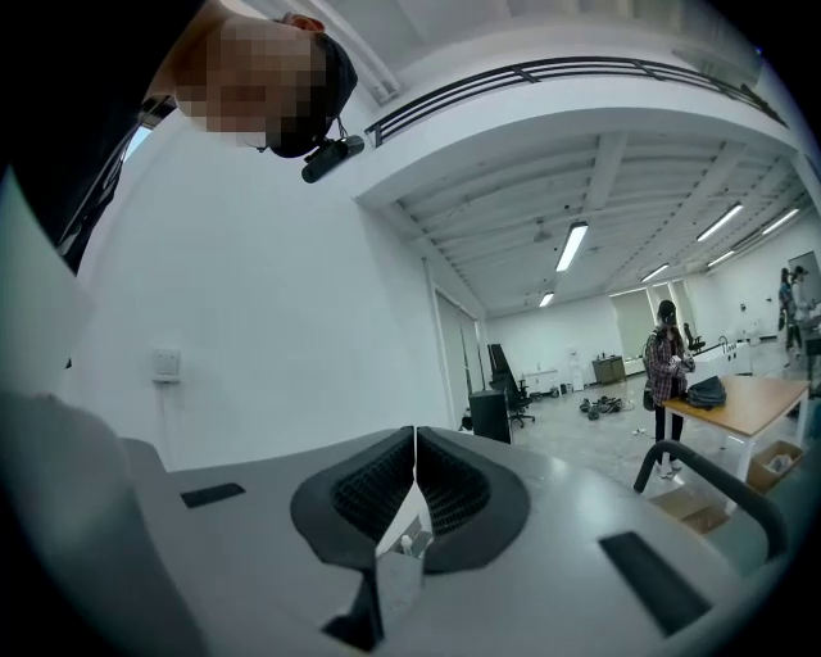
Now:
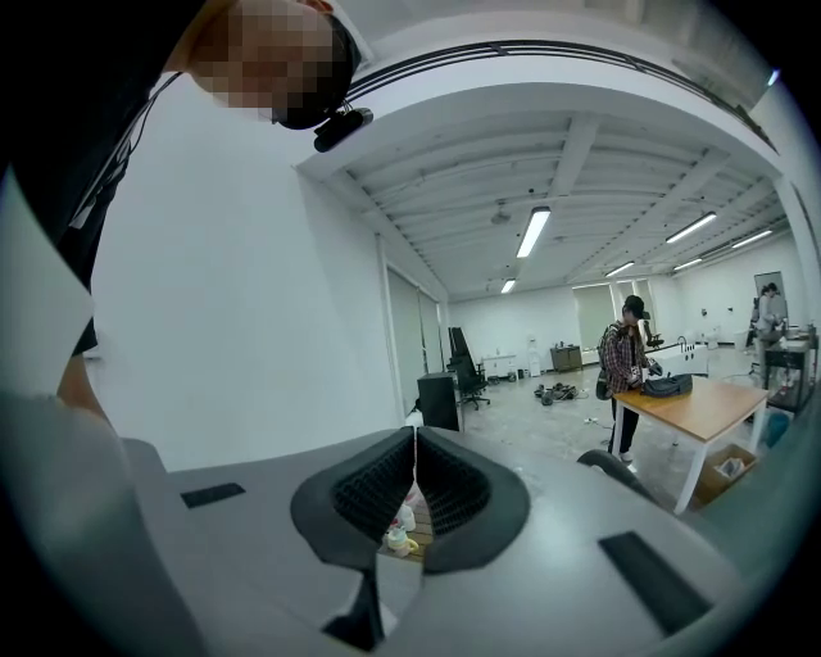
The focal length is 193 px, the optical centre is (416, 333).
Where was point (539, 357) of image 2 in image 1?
[581, 370]
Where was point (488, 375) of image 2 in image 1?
[530, 391]
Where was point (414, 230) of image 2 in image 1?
[456, 252]
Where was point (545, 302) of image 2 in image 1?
[584, 313]
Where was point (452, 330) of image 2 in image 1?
[491, 347]
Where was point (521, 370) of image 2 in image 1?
[563, 385]
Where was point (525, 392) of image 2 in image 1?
[569, 407]
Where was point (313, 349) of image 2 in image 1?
[384, 371]
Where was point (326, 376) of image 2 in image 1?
[394, 396]
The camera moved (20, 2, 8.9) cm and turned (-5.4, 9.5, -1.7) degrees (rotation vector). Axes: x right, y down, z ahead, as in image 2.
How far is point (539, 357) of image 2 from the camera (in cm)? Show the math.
Match in image 1: (581, 370)
Lens distortion: too large to triangulate
Estimated depth ≈ 502.4 cm
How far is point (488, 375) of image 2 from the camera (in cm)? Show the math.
Match in image 1: (530, 391)
Lens distortion: too large to triangulate
Estimated depth ≈ 541.1 cm
